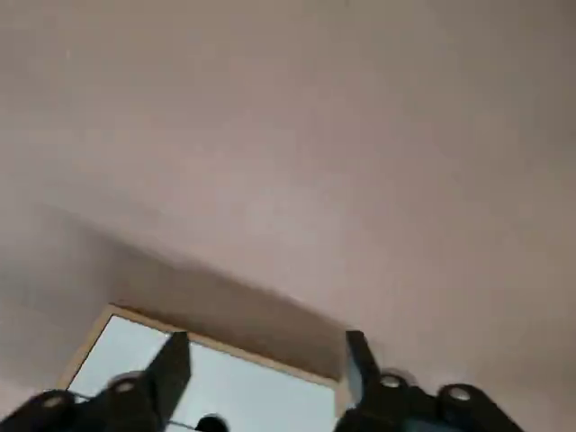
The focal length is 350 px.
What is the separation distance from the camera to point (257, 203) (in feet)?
1.135

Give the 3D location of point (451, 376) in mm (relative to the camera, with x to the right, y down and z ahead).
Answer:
(227, 223, 484)

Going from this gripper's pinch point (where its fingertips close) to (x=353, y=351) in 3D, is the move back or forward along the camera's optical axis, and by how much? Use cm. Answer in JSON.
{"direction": "back", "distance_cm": 2.9}

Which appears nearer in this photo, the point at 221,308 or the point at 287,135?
the point at 287,135

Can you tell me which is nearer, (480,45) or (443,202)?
(480,45)

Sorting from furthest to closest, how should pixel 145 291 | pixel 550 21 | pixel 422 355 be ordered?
1. pixel 422 355
2. pixel 145 291
3. pixel 550 21

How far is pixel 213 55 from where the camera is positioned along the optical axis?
0.271m

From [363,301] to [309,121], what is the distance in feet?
0.747

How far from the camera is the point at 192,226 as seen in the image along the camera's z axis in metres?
0.367

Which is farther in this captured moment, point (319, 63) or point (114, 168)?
point (114, 168)

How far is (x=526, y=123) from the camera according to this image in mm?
284

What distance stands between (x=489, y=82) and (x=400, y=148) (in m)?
0.081

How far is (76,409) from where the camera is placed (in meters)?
0.100

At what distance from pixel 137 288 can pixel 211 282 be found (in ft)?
0.318

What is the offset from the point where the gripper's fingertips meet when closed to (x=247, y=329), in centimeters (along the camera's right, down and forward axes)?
(-4.7, 9.3, 30.2)

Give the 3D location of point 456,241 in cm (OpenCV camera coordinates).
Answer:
(17.2, 2.5, 35.5)

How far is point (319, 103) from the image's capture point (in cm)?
28.7

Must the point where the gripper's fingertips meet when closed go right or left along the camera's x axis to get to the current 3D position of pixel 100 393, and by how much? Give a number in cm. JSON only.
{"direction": "left", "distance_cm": 4.6}

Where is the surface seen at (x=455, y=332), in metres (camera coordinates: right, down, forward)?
(0.208, 0.144, 0.432)

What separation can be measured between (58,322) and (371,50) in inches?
20.18

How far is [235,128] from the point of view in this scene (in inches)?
11.96

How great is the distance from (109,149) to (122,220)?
0.263 feet

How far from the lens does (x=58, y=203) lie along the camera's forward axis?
362 mm

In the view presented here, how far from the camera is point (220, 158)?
1.054ft

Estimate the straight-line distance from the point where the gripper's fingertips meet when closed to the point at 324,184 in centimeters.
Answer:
19.8

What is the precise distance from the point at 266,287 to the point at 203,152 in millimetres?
177

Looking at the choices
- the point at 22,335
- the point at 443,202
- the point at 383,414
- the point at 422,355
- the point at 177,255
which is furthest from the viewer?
the point at 22,335
